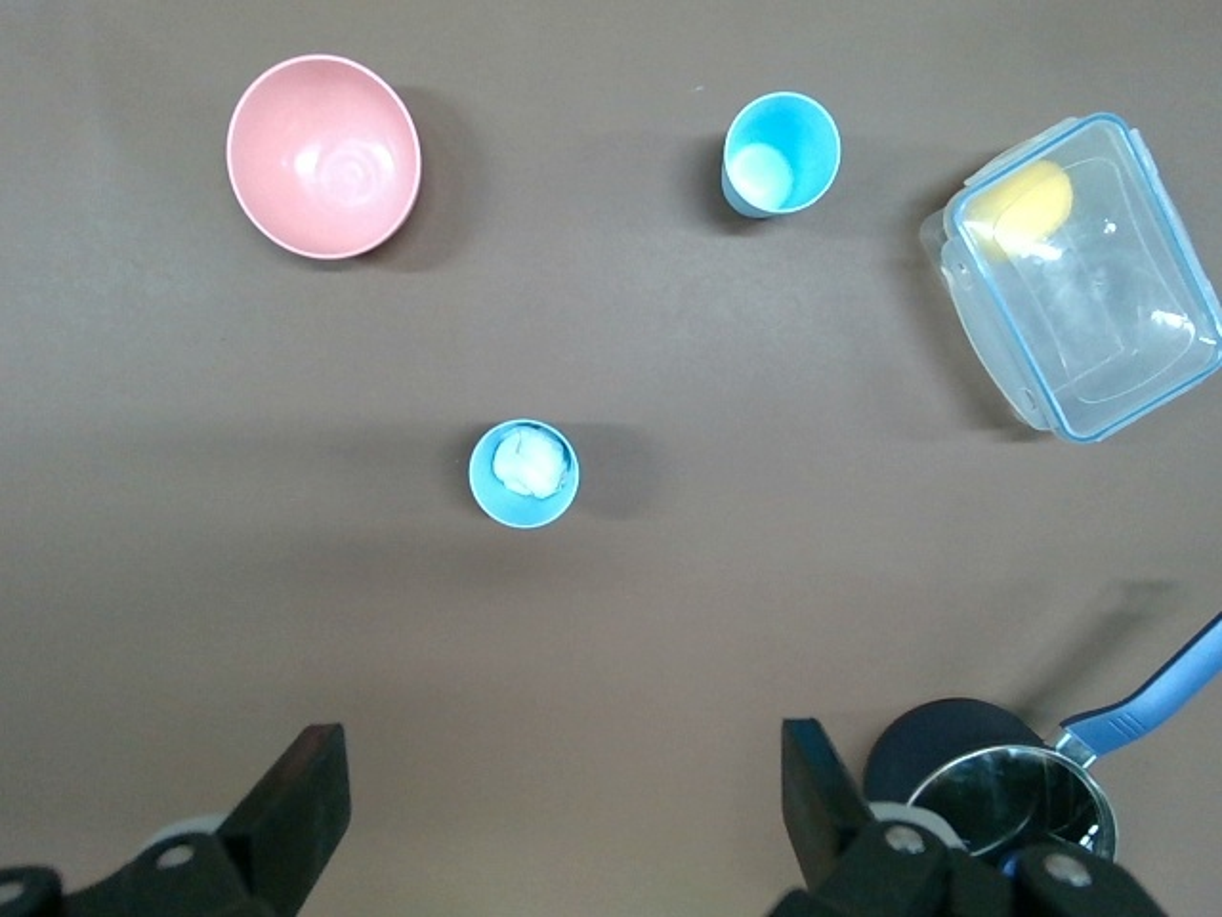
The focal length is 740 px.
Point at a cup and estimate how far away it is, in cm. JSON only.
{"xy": [783, 142], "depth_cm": 54.5}
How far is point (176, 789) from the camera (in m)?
0.64
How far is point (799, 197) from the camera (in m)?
0.54
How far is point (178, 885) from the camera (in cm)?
9.6
